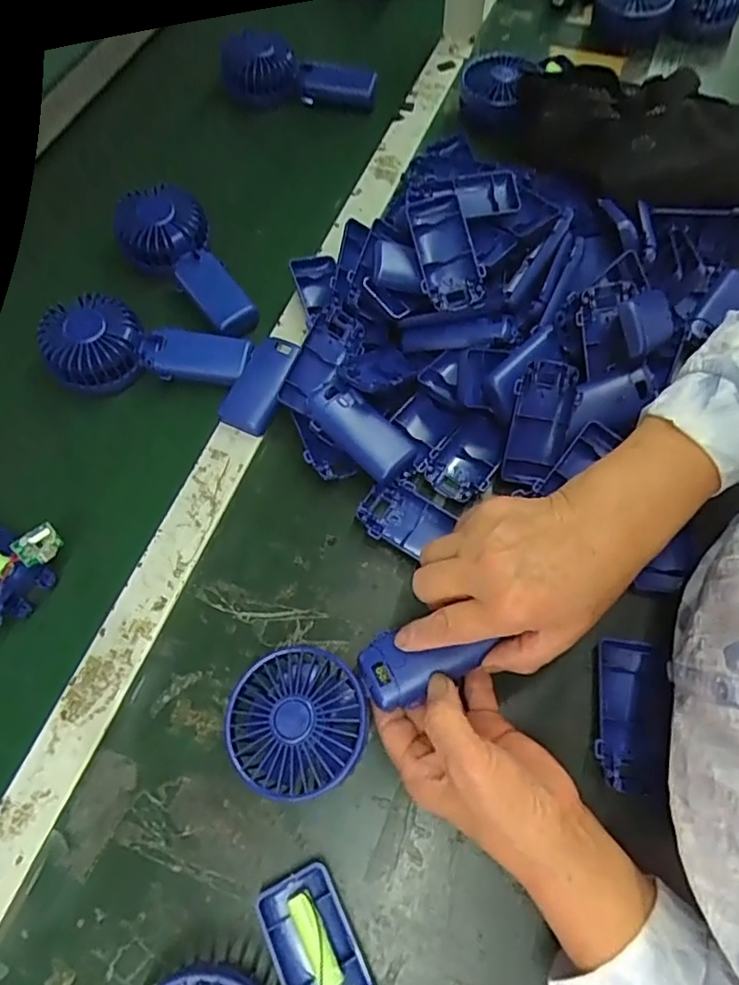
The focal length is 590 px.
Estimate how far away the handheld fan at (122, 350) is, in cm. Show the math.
Opposite edges: (38, 324), (232, 384)
True size: about 17.3 cm
Size in pixels = sqrt((232 - 38)^2 + (384 - 324)^2) = 203 px
Distance = focal length * true size / size in pixels = 590 * 17.3 / 203 = 50.3 cm
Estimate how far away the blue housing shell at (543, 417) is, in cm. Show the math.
Opposite edges: (553, 360), (526, 489)
True size: about 10.2 cm
Size in pixels = sqrt((553 - 526)^2 + (489 - 360)^2) = 132 px
Distance = focal length * true size / size in pixels = 590 * 10.2 / 132 = 45.6 cm
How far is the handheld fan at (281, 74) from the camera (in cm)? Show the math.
Opposite edges: (220, 71), (377, 75)
True size: about 16.8 cm
Size in pixels = sqrt((377 - 220)^2 + (75 - 71)^2) = 157 px
Distance = focal length * true size / size in pixels = 590 * 16.8 / 157 = 63.1 cm
